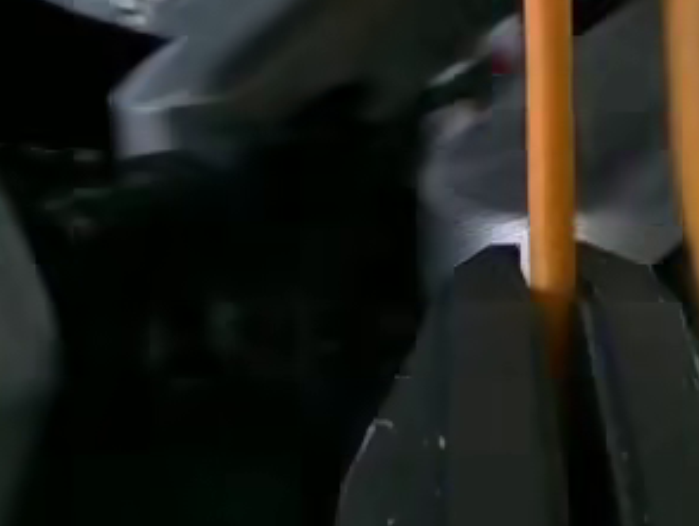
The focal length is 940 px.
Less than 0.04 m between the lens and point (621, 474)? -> nope
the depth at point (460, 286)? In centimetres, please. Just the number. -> 8.0
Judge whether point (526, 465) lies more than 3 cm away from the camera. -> yep
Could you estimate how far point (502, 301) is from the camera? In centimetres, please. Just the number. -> 7.7
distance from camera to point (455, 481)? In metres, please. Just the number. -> 0.062
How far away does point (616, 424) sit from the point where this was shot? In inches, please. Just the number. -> 2.5
